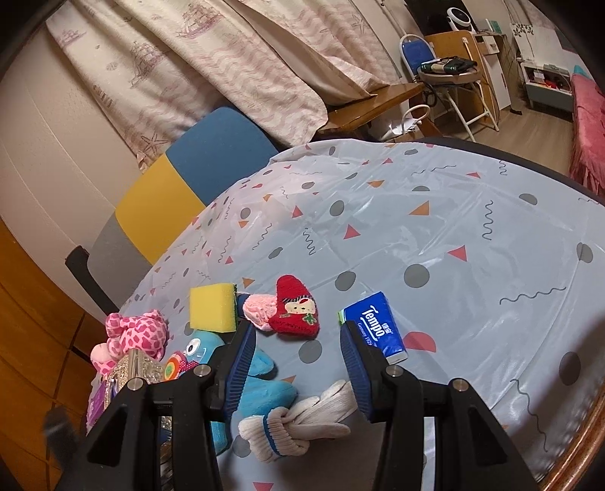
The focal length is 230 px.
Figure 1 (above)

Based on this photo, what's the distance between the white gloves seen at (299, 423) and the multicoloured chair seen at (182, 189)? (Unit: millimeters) ~942 mm
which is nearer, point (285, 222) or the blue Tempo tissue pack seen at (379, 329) the blue Tempo tissue pack seen at (379, 329)
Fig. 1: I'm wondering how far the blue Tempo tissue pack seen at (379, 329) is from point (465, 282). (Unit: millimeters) ~109 mm
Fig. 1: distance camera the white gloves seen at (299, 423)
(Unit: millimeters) ~167 mm
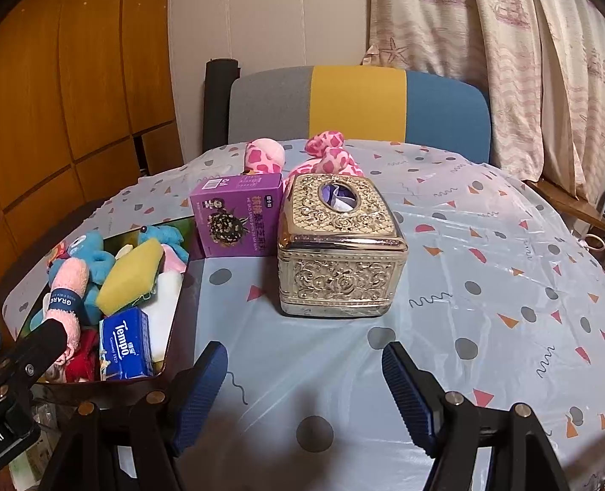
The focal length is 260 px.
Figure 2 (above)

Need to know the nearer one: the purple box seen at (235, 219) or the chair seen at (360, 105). the purple box
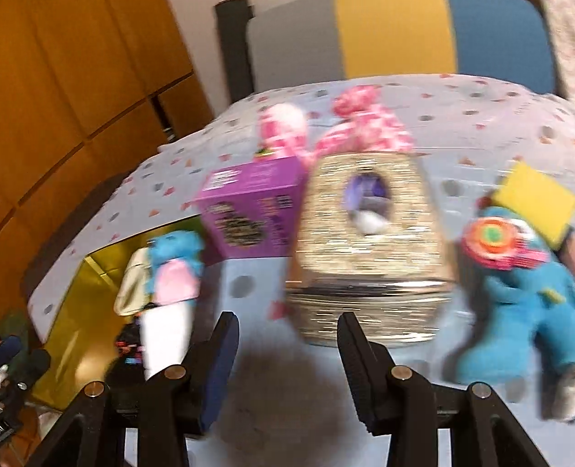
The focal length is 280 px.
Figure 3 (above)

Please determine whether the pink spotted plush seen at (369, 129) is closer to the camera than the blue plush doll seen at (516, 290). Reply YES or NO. NO
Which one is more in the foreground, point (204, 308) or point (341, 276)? point (341, 276)
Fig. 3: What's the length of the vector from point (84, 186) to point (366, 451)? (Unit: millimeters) ~1162 mm
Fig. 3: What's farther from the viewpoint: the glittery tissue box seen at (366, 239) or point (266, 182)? point (266, 182)
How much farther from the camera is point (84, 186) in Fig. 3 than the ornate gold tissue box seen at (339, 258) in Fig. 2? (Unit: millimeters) 645 mm
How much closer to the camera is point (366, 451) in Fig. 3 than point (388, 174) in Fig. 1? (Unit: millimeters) 227 mm
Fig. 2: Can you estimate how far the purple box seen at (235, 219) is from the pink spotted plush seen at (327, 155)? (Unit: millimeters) ~156 mm
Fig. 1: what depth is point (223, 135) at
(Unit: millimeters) ~811 mm
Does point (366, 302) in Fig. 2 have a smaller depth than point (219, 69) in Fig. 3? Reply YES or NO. YES
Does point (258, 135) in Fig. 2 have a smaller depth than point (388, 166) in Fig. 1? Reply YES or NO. NO
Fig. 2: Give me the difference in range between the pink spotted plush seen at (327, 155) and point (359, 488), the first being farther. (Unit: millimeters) ~234 mm
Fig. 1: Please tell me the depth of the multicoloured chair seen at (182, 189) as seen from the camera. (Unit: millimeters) ~844 mm
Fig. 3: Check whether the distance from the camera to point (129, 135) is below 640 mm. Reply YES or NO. NO
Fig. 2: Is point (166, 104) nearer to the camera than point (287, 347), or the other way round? point (287, 347)
